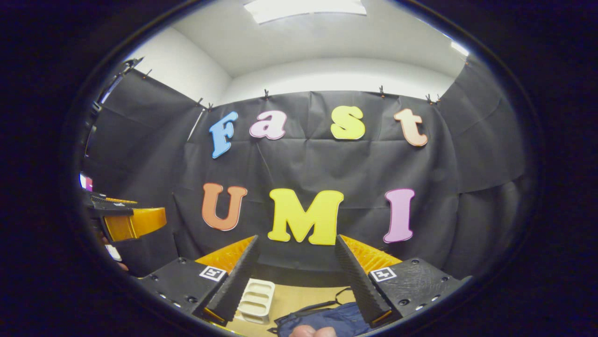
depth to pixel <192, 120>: 40.2 inches
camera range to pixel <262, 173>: 32.4 inches
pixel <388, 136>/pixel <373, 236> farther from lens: pixel <388, 136>
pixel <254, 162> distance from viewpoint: 33.5 inches
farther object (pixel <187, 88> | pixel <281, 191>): pixel <187, 88>
